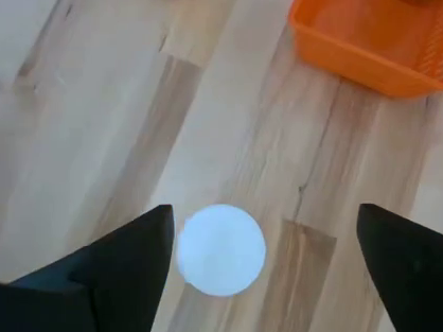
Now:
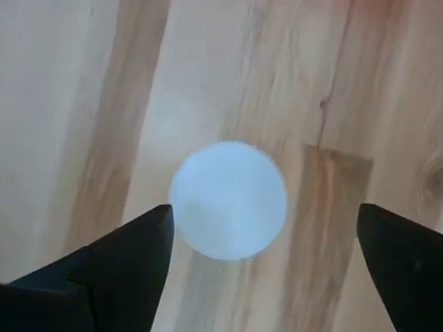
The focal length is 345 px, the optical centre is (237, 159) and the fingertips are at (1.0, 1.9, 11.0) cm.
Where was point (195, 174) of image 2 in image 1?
[199, 225]
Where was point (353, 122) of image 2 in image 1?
[323, 206]
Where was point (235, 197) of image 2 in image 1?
[226, 246]
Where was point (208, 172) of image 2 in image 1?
[209, 224]
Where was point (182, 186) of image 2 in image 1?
[188, 232]
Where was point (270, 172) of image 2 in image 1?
[254, 230]
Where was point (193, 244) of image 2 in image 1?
[187, 278]
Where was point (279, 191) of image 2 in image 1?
[259, 246]
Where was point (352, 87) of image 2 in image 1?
[324, 178]
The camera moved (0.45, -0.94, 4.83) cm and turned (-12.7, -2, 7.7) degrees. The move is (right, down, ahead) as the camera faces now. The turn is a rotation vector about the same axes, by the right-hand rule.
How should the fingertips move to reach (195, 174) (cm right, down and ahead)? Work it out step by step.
Match in image 1: (199, 225)
Lens distortion: small
Corrected for the turn = (199, 225) rotated by (12.7, 2, -7.7) degrees = (216, 151)
Disparity in y = 151 − 174 = -23 px
Pixels from centre = 151 − 159 = -8 px
Depth = (focal length × move down − pixels from centre × move ahead) ÷ disparity = (345 × (-0.94) − (-8) × 4.83) ÷ (-23) = (-324.3 − (-38.64)) ÷ (-23) = -285.66 ÷ (-23) = 12.4 cm
Right of the camera = (x − centre x) × depth ÷ focal length = (195 − 237) × 12.4 ÷ 345 = -1.5 cm
Down from the camera = (y − centre y) × depth ÷ focal length = (174 − 159) × 12.4 ÷ 345 = 0.5 cm
Offset = (right, down, depth) − fingertips = (-1.5, 0.5, 12.4) − (1.0, 1.9, 11.0) = (-2.5, -1.4, 1.4) cm
If I closed now, would that point be between the fingertips? no
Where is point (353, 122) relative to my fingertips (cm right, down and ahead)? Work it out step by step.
Match in image 1: (323, 206)
Lens distortion: small
Corrected for the turn = (323, 206) rotated by (12.7, 2, -7.7) degrees = (336, 117)
Disparity in x = 336 − 353 = -17 px
Pixels from centre = 336 − 237 = 99 px
Depth = (focal length × move right − pixels from centre × move ahead) ÷ disparity = (345 × 0.45 − 99 × 4.83) ÷ (-17) = (155.25 − 478.17) ÷ (-17) = -322.92 ÷ (-17) = 19.0 cm
Right of the camera = (x − centre x) × depth ÷ focal length = (353 − 237) × 19.0 ÷ 345 = 6.4 cm
Down from the camera = (y − centre y) × depth ÷ focal length = (122 − 159) × 19.0 ÷ 345 = -2.0 cm
Offset = (right, down, depth) − fingertips = (6.4, -2.0, 19.0) − (1.0, 1.9, 11.0) = (5.4, -3.9, 8.0) cm
If I closed now, would that point be between the fingertips? no
